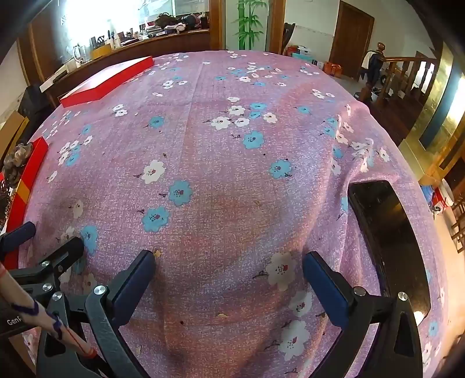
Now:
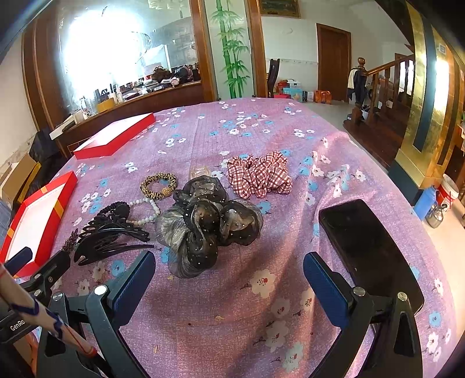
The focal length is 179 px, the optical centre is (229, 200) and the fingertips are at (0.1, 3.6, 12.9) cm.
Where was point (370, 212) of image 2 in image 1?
[396, 198]
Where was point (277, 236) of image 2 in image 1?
[300, 205]
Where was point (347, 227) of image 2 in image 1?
[377, 210]
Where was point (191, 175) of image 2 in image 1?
[191, 119]
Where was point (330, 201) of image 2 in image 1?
[357, 175]
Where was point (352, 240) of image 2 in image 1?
[382, 226]
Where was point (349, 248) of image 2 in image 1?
[378, 235]
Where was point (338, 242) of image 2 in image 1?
[368, 225]
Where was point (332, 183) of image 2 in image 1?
[361, 155]
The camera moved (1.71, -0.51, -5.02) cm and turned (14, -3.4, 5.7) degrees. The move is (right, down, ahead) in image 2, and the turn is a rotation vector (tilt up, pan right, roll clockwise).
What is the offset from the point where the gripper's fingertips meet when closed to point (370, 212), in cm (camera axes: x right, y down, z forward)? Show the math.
Match in image 1: (396, 198)
Lens distortion: too large to triangulate
Depth: about 16.9 cm
Right of the camera: about 17.3 cm
Down from the camera: about 1.5 cm
From the fingertips = (right, down, depth) - fingertips = (17.3, 1.5, 16.9) - (0.1, 3.6, 12.9) = (17.2, -2.1, 4.0) cm
Between the fingers? no
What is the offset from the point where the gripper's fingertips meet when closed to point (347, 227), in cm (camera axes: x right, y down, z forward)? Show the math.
Match in image 1: (377, 210)
Lens distortion: too large to triangulate
Depth: about 16.0 cm
Right of the camera: about 12.6 cm
Down from the camera: about 2.9 cm
From the fingertips = (right, down, depth) - fingertips = (12.6, 2.9, 16.0) - (0.1, 3.6, 12.9) = (12.5, -0.7, 3.1) cm
Between the fingers? no
